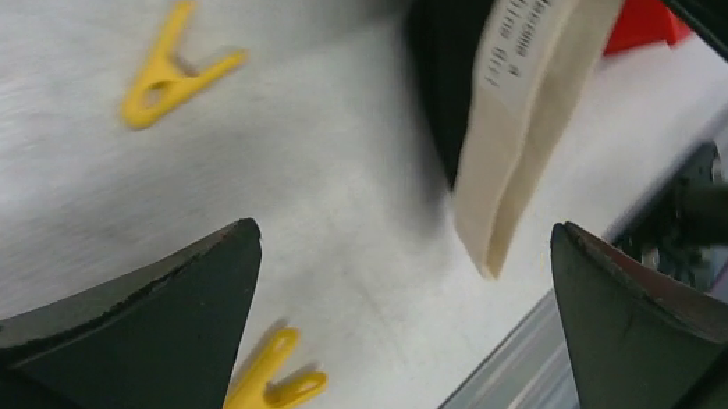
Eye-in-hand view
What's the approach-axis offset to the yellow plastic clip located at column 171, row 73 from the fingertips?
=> 9.4 cm.
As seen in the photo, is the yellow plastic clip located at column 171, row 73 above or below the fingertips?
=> Above.
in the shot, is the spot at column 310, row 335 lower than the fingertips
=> Yes.
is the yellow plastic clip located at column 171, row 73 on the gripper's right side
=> No.
